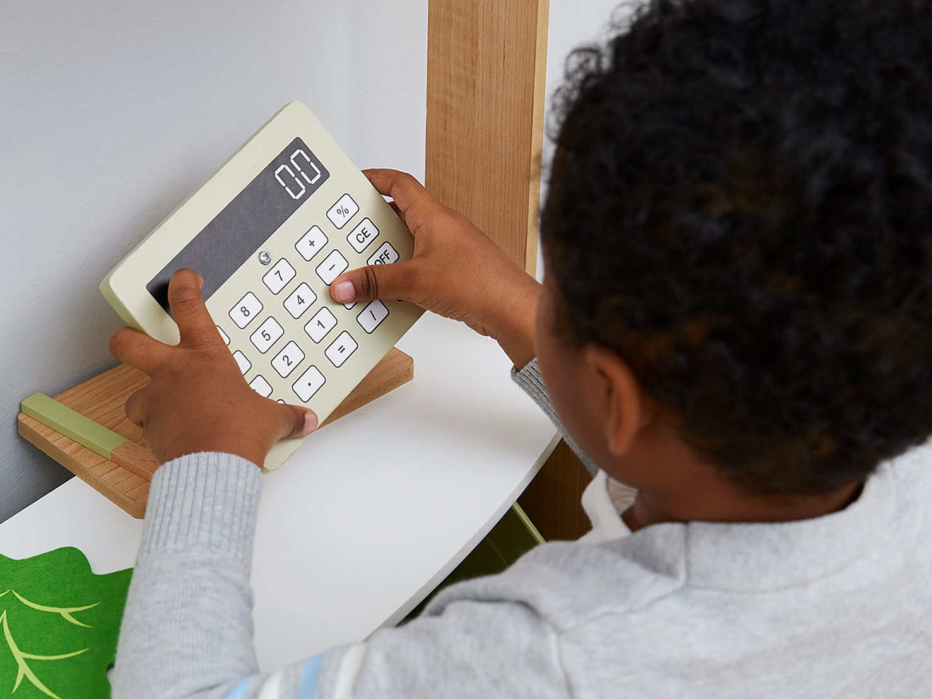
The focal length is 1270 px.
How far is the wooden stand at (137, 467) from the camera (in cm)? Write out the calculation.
Edge pixels: (66, 467), (399, 350)
Physical span ≈ 23.6 cm
Apparent span = √((399 - 66)² + (467 - 350)²) = 353 px
Depth = focal length × physical span / apparent span = 1270 × 23.6 / 353 = 84.9 cm
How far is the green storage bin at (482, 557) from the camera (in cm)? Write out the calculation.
Edge pixels: (399, 623), (537, 530)
Physical span ≈ 12.9 cm
Apparent span = √((537 - 399)² + (623 - 530)²) = 166 px
Depth = focal length × physical span / apparent span = 1270 × 12.9 / 166 = 98.7 cm
